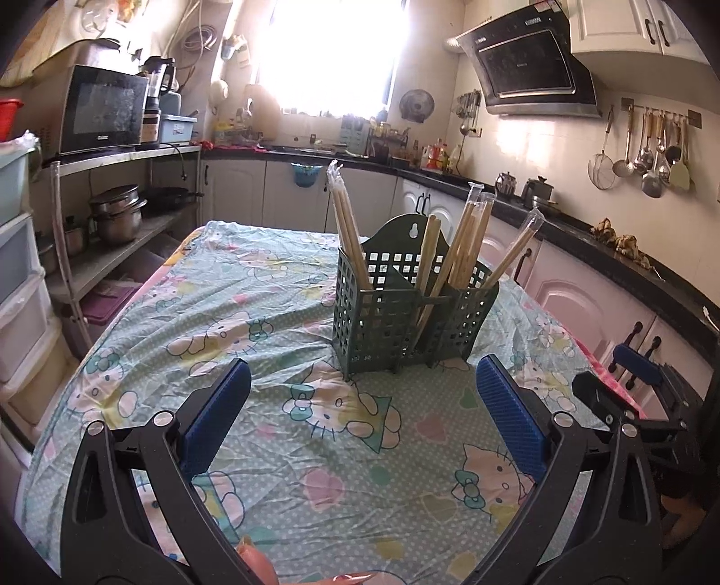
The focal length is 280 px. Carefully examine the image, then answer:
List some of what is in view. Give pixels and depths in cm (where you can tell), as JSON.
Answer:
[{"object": "microwave", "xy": [104, 113]}, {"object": "Hello Kitty cloth", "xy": [342, 432], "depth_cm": 22.3}, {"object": "dark green lattice utensil holder", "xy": [405, 315], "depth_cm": 27.2}]

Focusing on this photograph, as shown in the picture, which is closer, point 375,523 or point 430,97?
point 375,523

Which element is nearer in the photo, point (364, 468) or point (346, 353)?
point (364, 468)

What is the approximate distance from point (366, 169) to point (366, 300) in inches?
61.40

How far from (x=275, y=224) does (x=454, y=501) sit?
5.622 feet

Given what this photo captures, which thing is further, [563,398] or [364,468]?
[563,398]

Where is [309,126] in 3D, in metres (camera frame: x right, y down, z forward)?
(-0.394, -1.264, 1.898)

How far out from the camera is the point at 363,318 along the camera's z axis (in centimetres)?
25.7

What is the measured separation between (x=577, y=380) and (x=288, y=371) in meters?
0.261

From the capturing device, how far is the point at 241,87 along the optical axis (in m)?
1.592

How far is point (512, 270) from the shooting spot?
0.749 m

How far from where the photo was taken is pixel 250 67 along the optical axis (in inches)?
60.60

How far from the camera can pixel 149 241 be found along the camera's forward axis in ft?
3.508

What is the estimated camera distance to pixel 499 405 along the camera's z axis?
88 millimetres

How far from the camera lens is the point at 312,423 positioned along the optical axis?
225 millimetres

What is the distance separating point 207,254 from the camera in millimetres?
492

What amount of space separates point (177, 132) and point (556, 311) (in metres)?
1.758

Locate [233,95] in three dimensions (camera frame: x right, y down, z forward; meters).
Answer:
(-0.969, -1.477, 1.598)
